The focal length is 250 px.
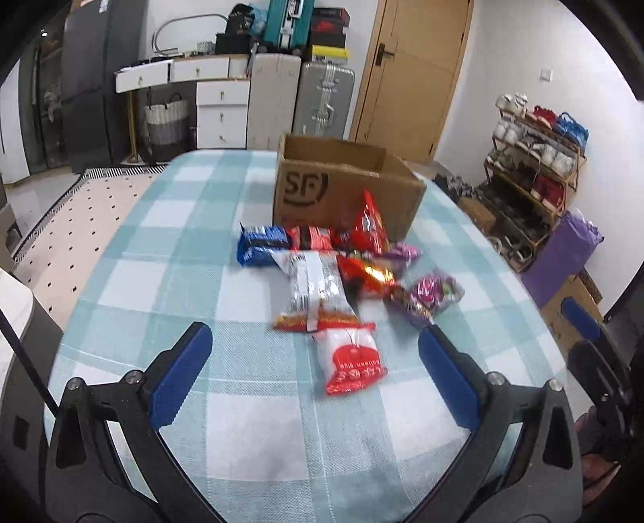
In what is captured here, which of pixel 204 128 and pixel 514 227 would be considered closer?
pixel 514 227

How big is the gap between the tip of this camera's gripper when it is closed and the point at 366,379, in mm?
108

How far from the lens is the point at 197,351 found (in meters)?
0.089

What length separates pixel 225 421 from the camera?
0.524 ft

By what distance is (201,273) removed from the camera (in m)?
0.273

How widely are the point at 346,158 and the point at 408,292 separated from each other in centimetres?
28.3

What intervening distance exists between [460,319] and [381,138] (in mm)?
2341

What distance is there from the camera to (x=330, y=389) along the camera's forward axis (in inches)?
7.37

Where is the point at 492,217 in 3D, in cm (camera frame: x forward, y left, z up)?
(132.1, -118.7, 23.9)

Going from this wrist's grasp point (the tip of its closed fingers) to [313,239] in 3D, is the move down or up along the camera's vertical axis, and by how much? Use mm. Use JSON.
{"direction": "up", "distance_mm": 51}

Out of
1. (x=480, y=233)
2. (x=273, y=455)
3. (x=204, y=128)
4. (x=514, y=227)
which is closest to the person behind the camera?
(x=273, y=455)

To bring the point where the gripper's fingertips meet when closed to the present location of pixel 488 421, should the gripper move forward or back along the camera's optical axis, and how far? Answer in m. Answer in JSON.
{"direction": "back", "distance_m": 0.087}

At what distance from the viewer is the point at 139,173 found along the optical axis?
1.356 m

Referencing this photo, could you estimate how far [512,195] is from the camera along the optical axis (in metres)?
1.319

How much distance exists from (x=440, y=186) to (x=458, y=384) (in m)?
2.034

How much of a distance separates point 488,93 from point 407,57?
83.9 cm

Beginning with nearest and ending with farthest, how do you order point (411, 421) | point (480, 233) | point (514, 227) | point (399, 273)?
point (411, 421), point (399, 273), point (480, 233), point (514, 227)

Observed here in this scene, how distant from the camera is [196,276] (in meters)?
0.269

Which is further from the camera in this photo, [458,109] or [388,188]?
[458,109]

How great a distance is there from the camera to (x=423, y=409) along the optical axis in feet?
0.611

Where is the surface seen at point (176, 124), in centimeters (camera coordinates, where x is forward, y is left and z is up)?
(136.2, 95.9, 89.9)

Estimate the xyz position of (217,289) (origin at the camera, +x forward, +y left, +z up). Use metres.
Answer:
(0.262, 0.108, -0.039)

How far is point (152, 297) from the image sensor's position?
0.766 ft

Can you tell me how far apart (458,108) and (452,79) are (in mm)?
336

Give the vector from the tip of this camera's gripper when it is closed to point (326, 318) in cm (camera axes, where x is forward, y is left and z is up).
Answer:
(10.7, -1.3, -2.8)

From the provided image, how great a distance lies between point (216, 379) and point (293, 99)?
164.4cm

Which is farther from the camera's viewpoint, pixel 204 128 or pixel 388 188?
pixel 204 128
